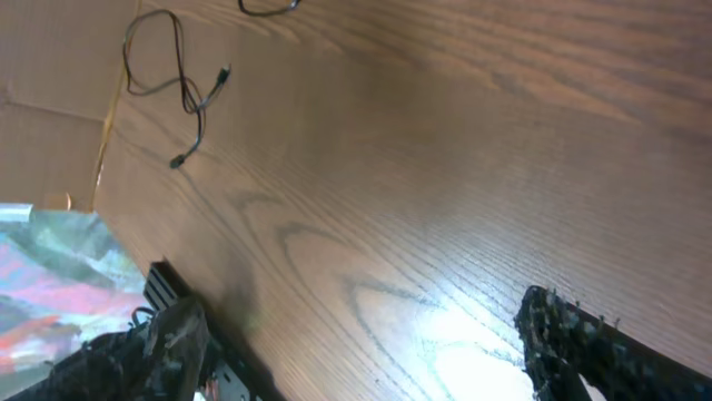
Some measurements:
- the spot at <237, 158> vs the spot at <314, 136> nearer: The spot at <314, 136>
- more distant of the spot at <510, 20> / the spot at <317, 312>: The spot at <317, 312>
- deeper object, the spot at <496, 236> vs the spot at <260, 198>: The spot at <260, 198>
